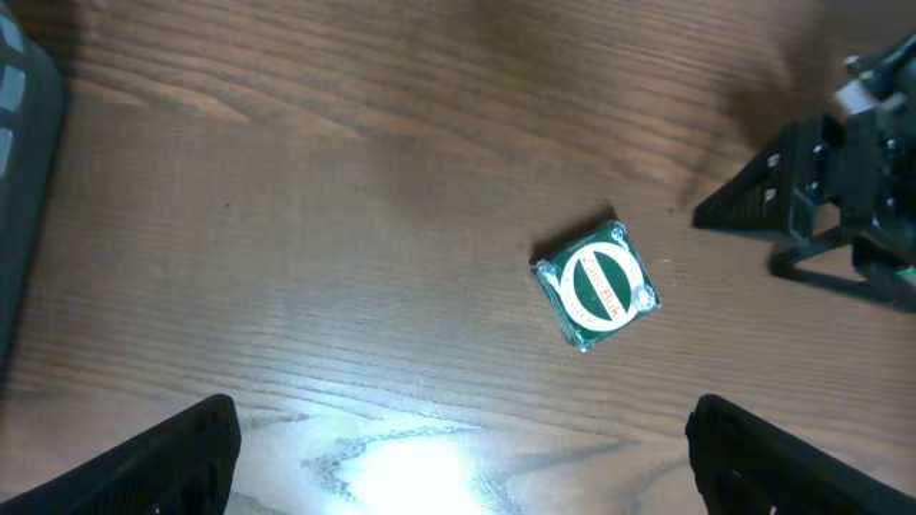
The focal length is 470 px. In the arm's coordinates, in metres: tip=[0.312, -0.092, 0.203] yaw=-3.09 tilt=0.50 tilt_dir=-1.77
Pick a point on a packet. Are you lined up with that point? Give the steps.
Packet: at (597, 281)
Spot straight below the gripper: (416, 318)
Gap right in the image ≈ 0.111 m
Gap up in the image ≈ 0.026 m
Image right, in the arm's axes = (cos(yaw), sin(yaw)) = (cos(-3.09), sin(-3.09)) = (-0.999, -0.052)
Image up, in the arm's axes = (-sin(yaw), cos(yaw)) = (0.052, -0.999)
Move = gap right × image right + gap up × image up = 0.111 × (-0.999, -0.052) + 0.026 × (0.052, -0.999) = (-0.110, -0.032) m
New position = tip + move = (0.312, -0.092) + (-0.110, -0.032) = (0.202, -0.124) m
Distance to move = √((-0.110)² + (-0.032)²) = 0.115 m
Lined up (within 0.02 m)? 0.115 ≥ 0.02, so no
